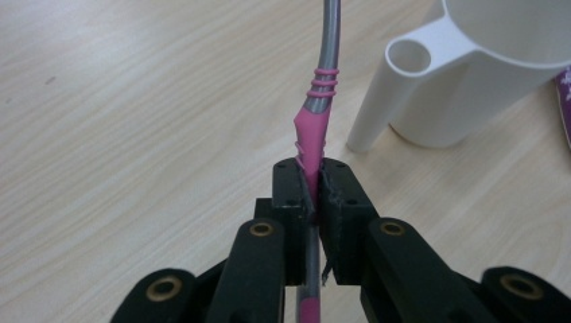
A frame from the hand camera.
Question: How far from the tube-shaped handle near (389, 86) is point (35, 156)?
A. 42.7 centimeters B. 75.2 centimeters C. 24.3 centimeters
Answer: C

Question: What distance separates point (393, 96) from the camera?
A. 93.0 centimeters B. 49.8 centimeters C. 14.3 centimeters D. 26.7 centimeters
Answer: C

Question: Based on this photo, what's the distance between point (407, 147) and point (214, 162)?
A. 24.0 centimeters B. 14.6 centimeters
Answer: B

